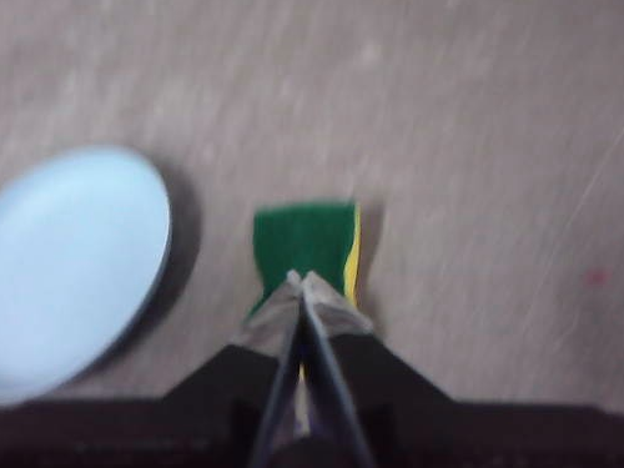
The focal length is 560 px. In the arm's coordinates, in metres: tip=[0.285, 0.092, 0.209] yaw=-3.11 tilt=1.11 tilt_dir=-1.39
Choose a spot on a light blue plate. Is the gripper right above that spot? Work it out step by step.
Light blue plate: pixel (56, 266)
Where the gripper would land: below the picture
Offset right in the picture ≈ -0.257 m
Offset up in the picture ≈ 0.170 m
Picture right, in the arm's axes = (cos(yaw), sin(yaw)) = (cos(-3.11), sin(-3.11)) = (-1.000, -0.032)
Picture up, in the arm's axes = (-sin(yaw), cos(yaw)) = (0.032, -1.000)
Move = offset right × picture right + offset up × picture up = -0.257 × (-1.000, -0.032) + 0.170 × (0.032, -1.000) = (0.262, -0.162) m
New position = tip + move = (0.285, 0.092) + (0.262, -0.162) = (0.547, -0.070) m
Distance to move = √(0.262² + (-0.162)²) = 0.308 m
Lined up (within 0.02 m)? 0.308 ≥ 0.02, so no
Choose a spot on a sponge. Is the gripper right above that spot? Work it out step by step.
Sponge: pixel (313, 235)
Where the gripper would land: below the picture
Offset right in the picture ≈ -0.038 m
Offset up in the picture ≈ 0.127 m
Picture right, in the arm's axes = (cos(yaw), sin(yaw)) = (cos(-3.11), sin(-3.11)) = (-1.000, -0.032)
Picture up, in the arm's axes = (-sin(yaw), cos(yaw)) = (0.032, -1.000)
Move = offset right × picture right + offset up × picture up = -0.038 × (-1.000, -0.032) + 0.127 × (0.032, -1.000) = (0.042, -0.126) m
New position = tip + move = (0.285, 0.092) + (0.042, -0.126) = (0.327, -0.034) m
Distance to move = √(0.042² + (-0.126)²) = 0.133 m
Lined up (within 0.02 m)? 0.133 ≥ 0.02, so no
